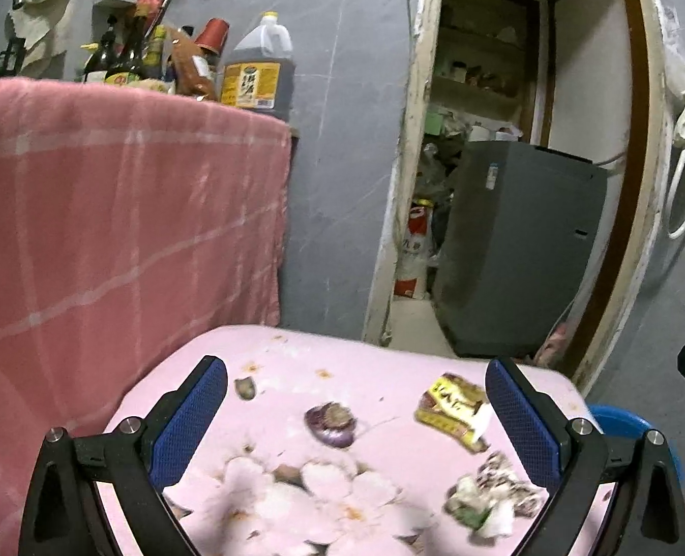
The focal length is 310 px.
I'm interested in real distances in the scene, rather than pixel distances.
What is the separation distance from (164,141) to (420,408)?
31.6cm

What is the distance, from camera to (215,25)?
0.473 metres

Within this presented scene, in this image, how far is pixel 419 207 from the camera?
1.575 meters

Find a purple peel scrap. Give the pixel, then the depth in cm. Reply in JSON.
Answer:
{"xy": [331, 423], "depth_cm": 22.6}

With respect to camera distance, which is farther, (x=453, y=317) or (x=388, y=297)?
(x=453, y=317)

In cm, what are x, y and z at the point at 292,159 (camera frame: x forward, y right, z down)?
(61.6, -10.6, -24.8)

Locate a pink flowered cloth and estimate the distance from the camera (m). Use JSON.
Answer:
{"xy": [377, 380], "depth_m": 0.296}

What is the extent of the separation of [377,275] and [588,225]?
0.921 meters

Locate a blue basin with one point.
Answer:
(616, 421)

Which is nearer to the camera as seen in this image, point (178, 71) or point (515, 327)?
point (178, 71)

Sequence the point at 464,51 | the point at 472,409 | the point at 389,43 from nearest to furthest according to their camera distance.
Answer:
the point at 472,409 < the point at 389,43 < the point at 464,51

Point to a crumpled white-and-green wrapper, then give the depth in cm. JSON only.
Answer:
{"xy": [489, 497], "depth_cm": 15.0}

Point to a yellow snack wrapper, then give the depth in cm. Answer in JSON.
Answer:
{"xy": [453, 408], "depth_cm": 24.4}

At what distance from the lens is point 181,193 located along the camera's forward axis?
0.847ft

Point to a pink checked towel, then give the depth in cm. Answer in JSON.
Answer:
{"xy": [97, 233], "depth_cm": 16.6}

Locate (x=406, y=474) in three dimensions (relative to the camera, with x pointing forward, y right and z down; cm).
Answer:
(19.7, 4.6, 14.8)

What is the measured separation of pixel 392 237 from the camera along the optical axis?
666 millimetres

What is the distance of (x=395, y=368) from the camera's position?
0.319m

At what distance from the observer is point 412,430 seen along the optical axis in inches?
9.48

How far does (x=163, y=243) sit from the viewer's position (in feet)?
0.824

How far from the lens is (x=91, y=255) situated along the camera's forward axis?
0.542 ft

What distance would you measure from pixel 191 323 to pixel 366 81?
54.4cm

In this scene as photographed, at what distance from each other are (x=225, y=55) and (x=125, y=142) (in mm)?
559
